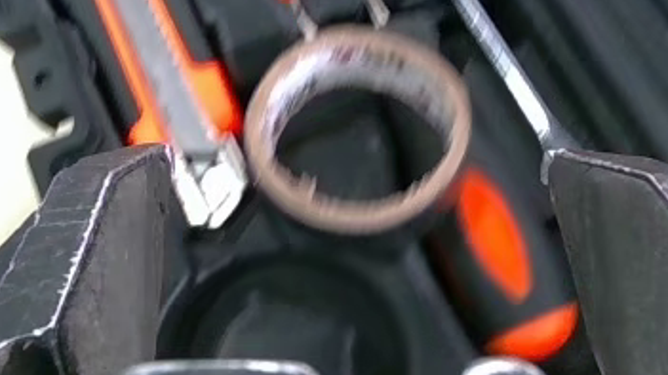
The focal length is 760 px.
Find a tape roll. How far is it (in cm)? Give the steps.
Pixel: (381, 61)
Edge pixels: (248, 113), (466, 150)
Size in the image = √((466 − 248)² + (150 − 113)²) = 221 px
Real size ≈ 5.2 cm
Depth = focal length × real size ÷ size in the image = 760 × 5.2 ÷ 221 = 17.9 cm
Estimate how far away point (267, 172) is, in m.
0.181
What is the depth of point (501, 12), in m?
0.213
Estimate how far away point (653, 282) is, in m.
0.078
